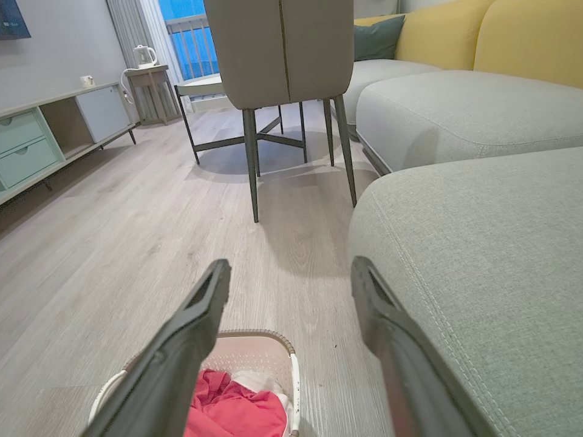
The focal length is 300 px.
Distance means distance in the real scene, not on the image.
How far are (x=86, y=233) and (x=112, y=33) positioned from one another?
2.479m

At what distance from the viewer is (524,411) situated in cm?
21.7

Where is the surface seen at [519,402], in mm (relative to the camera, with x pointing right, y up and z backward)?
(172, -139, -223)

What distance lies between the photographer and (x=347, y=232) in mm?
1009

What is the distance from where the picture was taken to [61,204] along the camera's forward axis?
164.3cm

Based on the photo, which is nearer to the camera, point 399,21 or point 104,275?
point 104,275

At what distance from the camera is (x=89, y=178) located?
6.406 ft

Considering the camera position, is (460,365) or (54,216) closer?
(460,365)

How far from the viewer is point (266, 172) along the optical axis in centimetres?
157.3

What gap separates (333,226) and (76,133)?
199.8 centimetres

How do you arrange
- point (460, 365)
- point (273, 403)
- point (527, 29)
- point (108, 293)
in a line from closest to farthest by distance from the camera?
point (460, 365) < point (273, 403) < point (108, 293) < point (527, 29)

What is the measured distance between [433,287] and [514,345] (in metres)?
0.088

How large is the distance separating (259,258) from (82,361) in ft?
1.704

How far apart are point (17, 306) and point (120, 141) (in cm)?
226.2

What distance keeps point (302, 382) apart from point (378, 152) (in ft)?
3.165

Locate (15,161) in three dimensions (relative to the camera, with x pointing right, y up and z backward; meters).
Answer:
(-1.386, 0.289, -1.449)

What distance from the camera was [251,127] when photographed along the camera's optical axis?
105.5cm

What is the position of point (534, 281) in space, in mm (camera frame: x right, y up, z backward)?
(228, -59, -280)

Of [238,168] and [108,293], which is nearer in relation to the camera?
[108,293]

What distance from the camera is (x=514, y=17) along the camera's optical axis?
1291mm

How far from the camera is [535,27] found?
3.888 feet

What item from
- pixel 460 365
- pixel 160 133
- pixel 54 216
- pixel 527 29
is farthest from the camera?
pixel 160 133

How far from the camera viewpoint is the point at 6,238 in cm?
137.7
